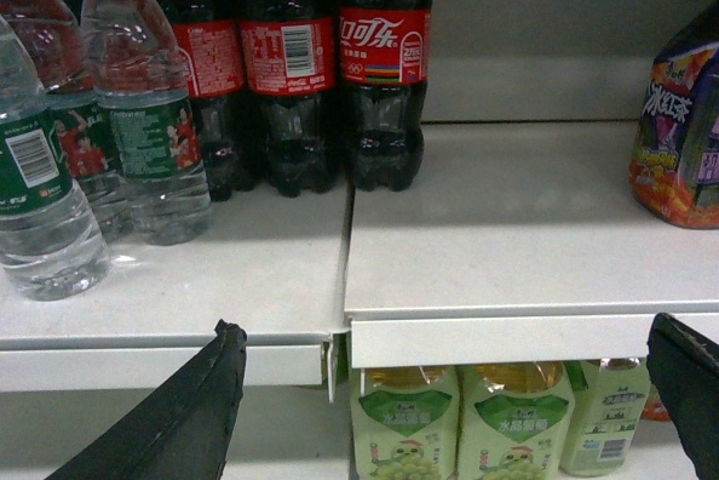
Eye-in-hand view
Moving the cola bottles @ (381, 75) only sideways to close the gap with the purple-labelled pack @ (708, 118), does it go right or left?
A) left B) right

B) right

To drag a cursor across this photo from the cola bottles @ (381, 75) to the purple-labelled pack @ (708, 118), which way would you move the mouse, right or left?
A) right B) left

A) right

